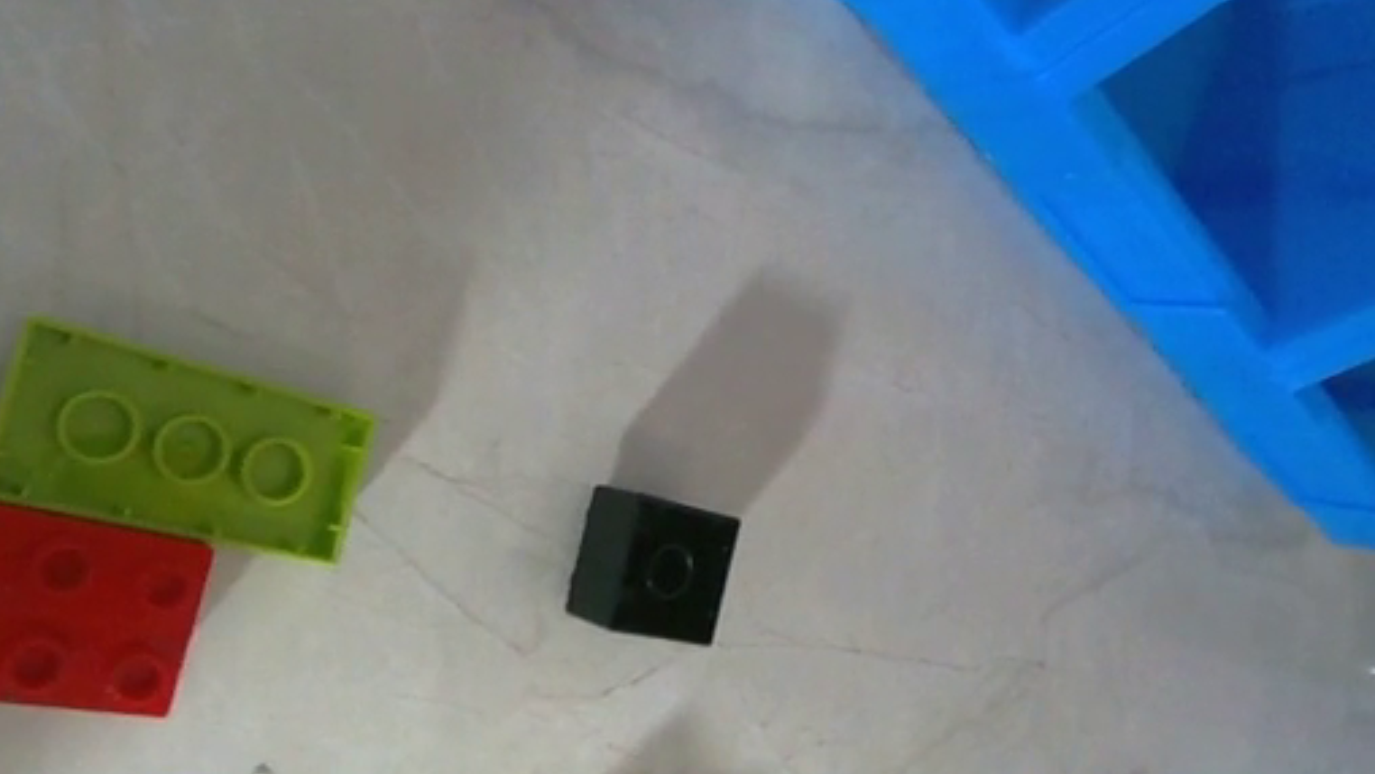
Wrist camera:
Prompt: If someone meant to list the black cube at x=656, y=556 and the lime-green brick at x=115, y=428 from right to left but mistakenly went left to right, which would they name first, the lime-green brick at x=115, y=428 or the black cube at x=656, y=556?
Response: the lime-green brick

Prompt: If you swept your eyes up from the bottom edge of the picture, which of the lime-green brick at x=115, y=428 or the black cube at x=656, y=556 would you come to first?
Response: the black cube

Prompt: If the lime-green brick at x=115, y=428 and the black cube at x=656, y=556 exchange spots in this image, where does the black cube at x=656, y=556 sit relative to the lime-green brick at x=115, y=428, left or right?
Response: left

